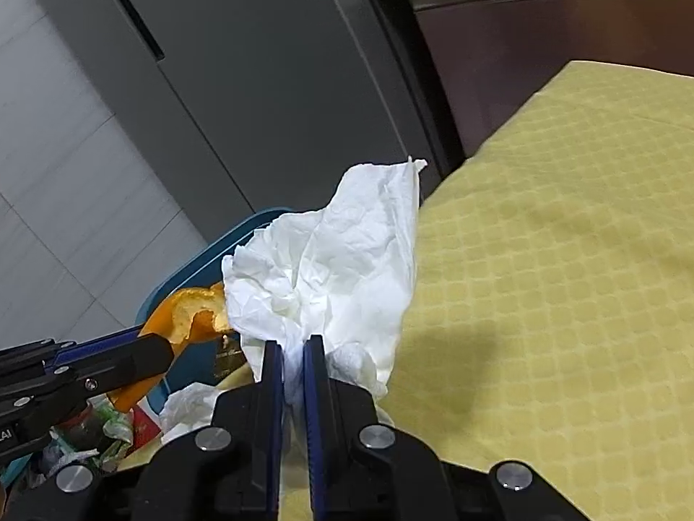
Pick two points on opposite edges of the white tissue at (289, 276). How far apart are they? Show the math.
True size ≈ 6.6 cm
Endpoints: (222, 270), (413, 288)
Size in the image = sqrt((413 - 222)^2 + (288 - 270)^2) = 192 px
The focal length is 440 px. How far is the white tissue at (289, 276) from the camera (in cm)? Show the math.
Depth = focal length * true size / size in the image = 440 * 6.6 / 192 = 15.1 cm
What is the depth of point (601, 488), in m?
0.108
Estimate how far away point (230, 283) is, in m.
0.152
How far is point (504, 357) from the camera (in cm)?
16.8
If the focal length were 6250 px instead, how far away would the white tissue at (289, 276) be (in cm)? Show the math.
Depth = focal length * true size / size in the image = 6250 * 6.6 / 192 = 214.8 cm
